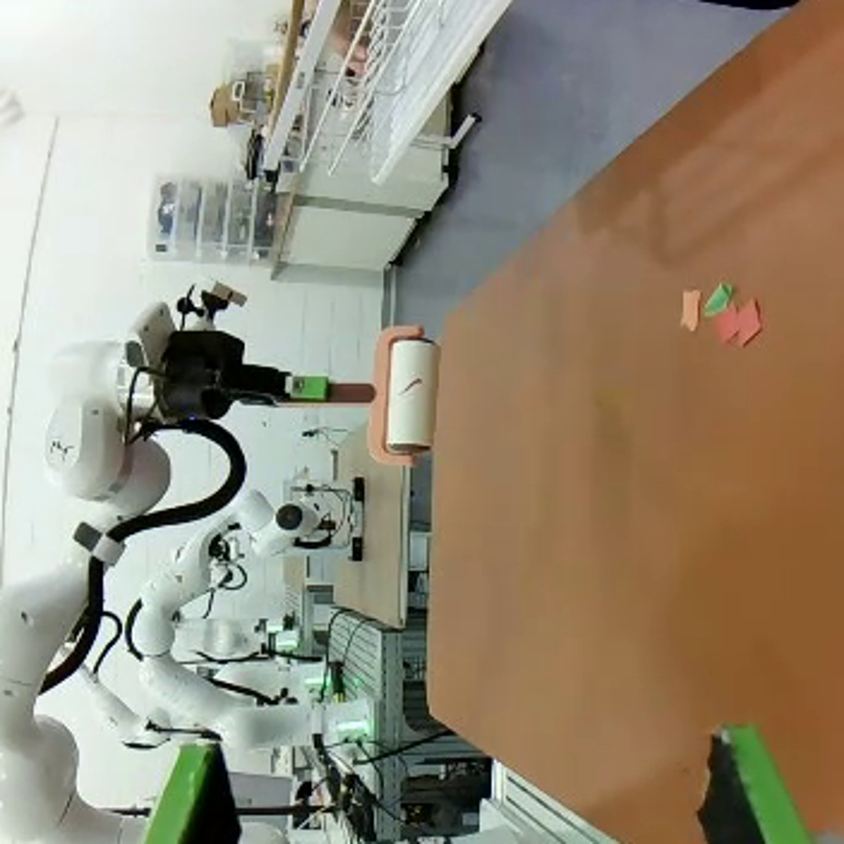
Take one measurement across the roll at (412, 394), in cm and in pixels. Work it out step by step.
Physical size: about 11.2 cm
Edge pixels: (408, 454), (416, 339)
Size in pixels = sqrt((416 - 408)^2 + (454 - 339)^2) = 115 px
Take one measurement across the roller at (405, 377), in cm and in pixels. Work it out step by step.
Physical size: about 13.6 cm
Edge pixels: (397, 464), (411, 326)
Size in pixels = sqrt((411 - 397)^2 + (464 - 326)^2) = 139 px
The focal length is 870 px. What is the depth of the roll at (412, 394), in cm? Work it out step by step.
Depth = focal length * physical size / size in pixels = 870 * 11.2 / 115 = 84.7 cm
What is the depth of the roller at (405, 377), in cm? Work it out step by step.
Depth = focal length * physical size / size in pixels = 870 * 13.6 / 139 = 85.1 cm
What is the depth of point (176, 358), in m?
0.840
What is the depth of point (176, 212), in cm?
362.5
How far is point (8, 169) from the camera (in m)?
3.325
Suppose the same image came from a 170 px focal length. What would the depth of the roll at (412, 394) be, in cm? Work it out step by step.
Depth = focal length * physical size / size in pixels = 170 * 11.2 / 115 = 16.6 cm
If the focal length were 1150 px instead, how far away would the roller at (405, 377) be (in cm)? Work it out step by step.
Depth = focal length * physical size / size in pixels = 1150 * 13.6 / 139 = 112.5 cm
